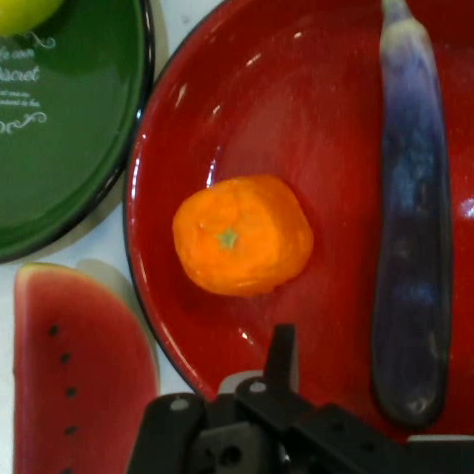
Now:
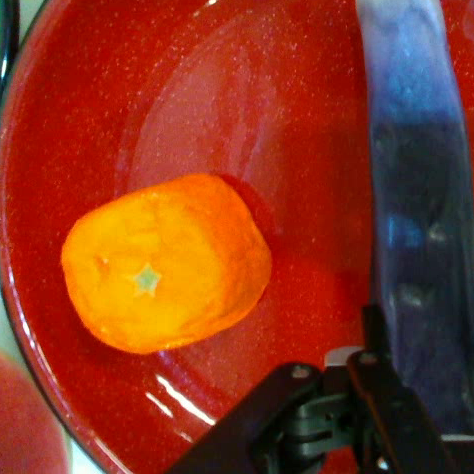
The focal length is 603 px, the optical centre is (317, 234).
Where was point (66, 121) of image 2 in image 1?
[178, 139]
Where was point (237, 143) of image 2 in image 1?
[292, 157]
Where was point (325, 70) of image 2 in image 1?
[354, 106]
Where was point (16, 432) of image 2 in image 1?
[126, 364]
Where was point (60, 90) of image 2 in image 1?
[176, 118]
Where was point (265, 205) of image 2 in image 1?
[310, 201]
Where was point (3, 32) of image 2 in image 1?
[141, 80]
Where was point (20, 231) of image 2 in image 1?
[143, 212]
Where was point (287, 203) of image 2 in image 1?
[326, 199]
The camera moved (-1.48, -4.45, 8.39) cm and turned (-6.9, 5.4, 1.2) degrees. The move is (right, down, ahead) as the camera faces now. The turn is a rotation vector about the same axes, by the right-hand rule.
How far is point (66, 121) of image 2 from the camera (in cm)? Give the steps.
In image 1: (178, 139)
Lens distortion: small
Corrected for the turn = (178, 139) rotated by (6.9, -5.4, -1.2) degrees = (109, 63)
Disparity in y = 63 − 121 = -58 px
Pixels from centre = 63 − 234 = -171 px
Depth = (focal length × move down − pixels from centre × move ahead) ÷ disparity = (603 × (-4.45) − (-171) × 8.39) ÷ (-58) = (-2683.35 − (-1434.69)) ÷ (-58) = -1248.66 ÷ (-58) = 21.5 cm
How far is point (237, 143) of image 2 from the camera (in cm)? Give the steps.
In image 1: (292, 157)
Lens distortion: small
Corrected for the turn = (292, 157) rotated by (6.9, -5.4, -1.2) degrees = (231, 82)
Disparity in y = 82 − 143 = -61 px
Pixels from centre = 82 − 234 = -152 px
Depth = (focal length × move down − pixels from centre × move ahead) ÷ disparity = (603 × (-4.45) − (-152) × 8.39) ÷ (-61) = (-2683.35 − (-1275.28)) ÷ (-61) = -1408.07 ÷ (-61) = 23.1 cm
